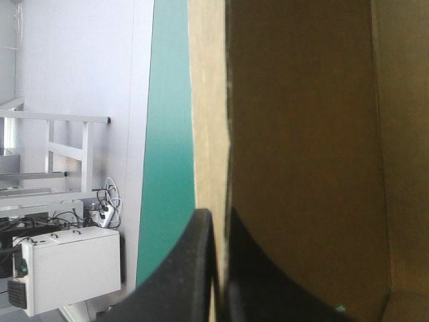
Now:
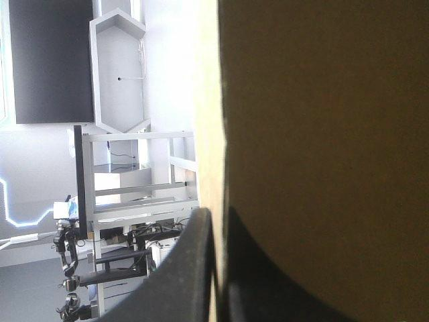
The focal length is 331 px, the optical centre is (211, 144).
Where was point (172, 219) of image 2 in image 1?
[46, 213]
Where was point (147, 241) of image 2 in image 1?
[15, 238]
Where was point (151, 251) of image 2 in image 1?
[20, 249]
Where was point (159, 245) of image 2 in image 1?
[31, 242]
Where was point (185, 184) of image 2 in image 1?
[65, 174]
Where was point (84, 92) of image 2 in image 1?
out of view
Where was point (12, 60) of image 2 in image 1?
out of view
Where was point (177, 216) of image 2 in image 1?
[54, 209]
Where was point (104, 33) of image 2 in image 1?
out of view
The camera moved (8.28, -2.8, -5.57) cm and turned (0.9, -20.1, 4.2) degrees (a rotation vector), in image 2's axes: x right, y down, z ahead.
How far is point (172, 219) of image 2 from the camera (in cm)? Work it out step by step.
Match in image 1: (46, 213)
Lens distortion: small
With the camera's turn undone = (46, 213) rotated by (-0.9, 20.1, -4.2) degrees = (178, 218)
Parallax in x = 178 - 172 = 6 px, too small to triangulate
Estimated depth ≈ 296.4 cm
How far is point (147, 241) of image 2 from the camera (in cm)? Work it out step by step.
Match in image 1: (15, 238)
Lens distortion: small
With the camera's turn undone = (15, 238) rotated by (-0.9, 20.1, -4.2) degrees = (155, 240)
Parallax in x = 155 - 147 = 8 px, too small to triangulate
Estimated depth ≈ 246.7 cm
